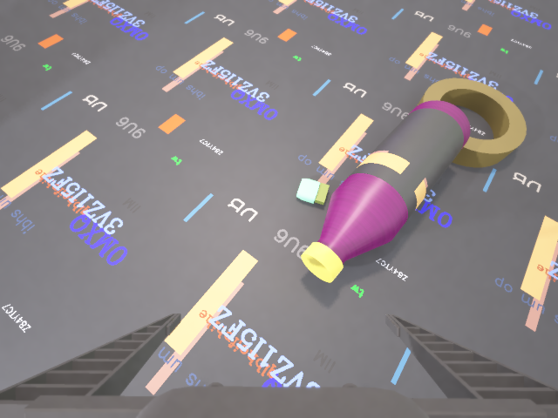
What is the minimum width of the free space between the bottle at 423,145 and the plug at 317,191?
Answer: Approximately 10 millimetres
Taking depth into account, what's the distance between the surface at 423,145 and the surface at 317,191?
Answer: Approximately 97 millimetres
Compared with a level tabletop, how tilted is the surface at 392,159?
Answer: Approximately 17°
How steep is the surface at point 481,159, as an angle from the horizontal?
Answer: Approximately 90°
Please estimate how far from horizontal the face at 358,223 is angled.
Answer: Approximately 25°
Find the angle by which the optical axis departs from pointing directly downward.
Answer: Approximately 28°
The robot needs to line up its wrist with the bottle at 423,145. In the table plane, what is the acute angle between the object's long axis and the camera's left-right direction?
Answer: Approximately 48°
